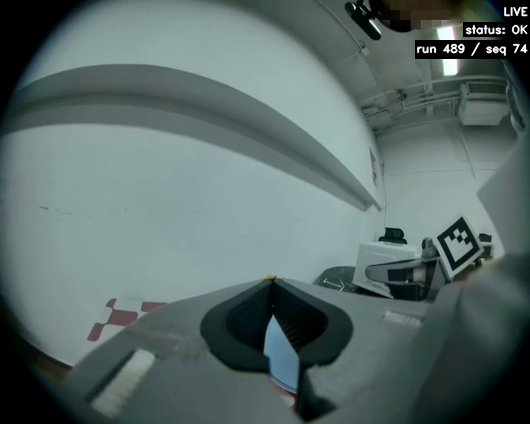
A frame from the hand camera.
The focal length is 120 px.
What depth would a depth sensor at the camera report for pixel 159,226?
0.342 metres.
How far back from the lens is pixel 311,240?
0.776 metres.
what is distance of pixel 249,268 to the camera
0.527 metres.
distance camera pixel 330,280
0.658 metres.
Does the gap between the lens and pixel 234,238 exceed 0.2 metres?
Yep.
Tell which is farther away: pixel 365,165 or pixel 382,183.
Pixel 382,183.
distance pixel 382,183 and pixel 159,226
2.878 metres.
